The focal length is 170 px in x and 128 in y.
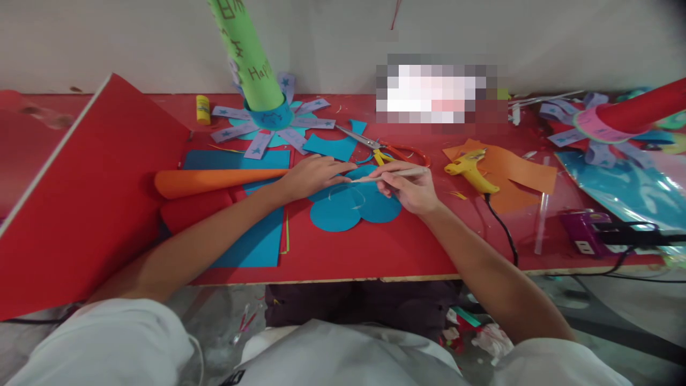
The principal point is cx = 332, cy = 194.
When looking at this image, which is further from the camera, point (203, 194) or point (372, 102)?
point (372, 102)

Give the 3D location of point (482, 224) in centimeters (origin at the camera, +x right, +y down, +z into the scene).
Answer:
(28.6, 7.5, 32.4)

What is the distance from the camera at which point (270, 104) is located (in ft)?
1.07

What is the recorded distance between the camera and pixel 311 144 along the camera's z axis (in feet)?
1.22

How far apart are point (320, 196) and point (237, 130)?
285mm

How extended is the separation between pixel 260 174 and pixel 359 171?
0.649ft

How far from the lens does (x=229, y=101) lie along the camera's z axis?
43.7cm

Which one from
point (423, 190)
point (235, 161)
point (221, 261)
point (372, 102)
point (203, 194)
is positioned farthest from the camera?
point (372, 102)

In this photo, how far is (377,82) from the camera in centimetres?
42.3

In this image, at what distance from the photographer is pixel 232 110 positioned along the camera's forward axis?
41.0 cm

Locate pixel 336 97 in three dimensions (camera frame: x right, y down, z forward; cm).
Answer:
(0.9, -33.6, 44.0)

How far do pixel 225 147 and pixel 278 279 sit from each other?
361 mm

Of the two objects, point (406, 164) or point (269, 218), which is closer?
point (406, 164)

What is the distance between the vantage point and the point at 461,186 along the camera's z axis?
354 millimetres

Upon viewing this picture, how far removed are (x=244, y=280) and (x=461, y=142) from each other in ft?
1.89

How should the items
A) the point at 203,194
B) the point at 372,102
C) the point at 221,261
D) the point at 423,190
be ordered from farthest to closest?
the point at 372,102
the point at 203,194
the point at 221,261
the point at 423,190

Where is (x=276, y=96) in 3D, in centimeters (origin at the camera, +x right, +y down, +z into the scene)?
(-10.6, -24.6, 32.0)

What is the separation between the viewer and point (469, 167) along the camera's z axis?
1.136 ft

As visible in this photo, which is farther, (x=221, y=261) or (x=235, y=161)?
(x=235, y=161)

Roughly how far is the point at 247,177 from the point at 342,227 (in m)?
0.22

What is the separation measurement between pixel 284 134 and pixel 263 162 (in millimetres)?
103

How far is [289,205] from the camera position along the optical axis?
32.4cm

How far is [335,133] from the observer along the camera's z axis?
0.39 meters
